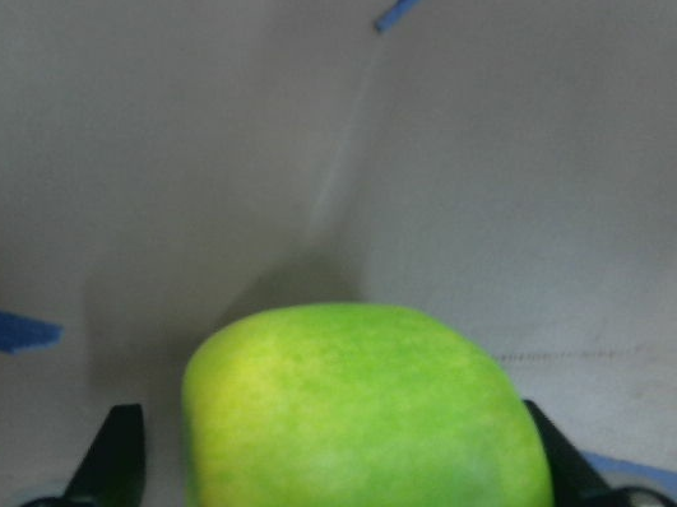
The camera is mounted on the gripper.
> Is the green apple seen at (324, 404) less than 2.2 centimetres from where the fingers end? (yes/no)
No.
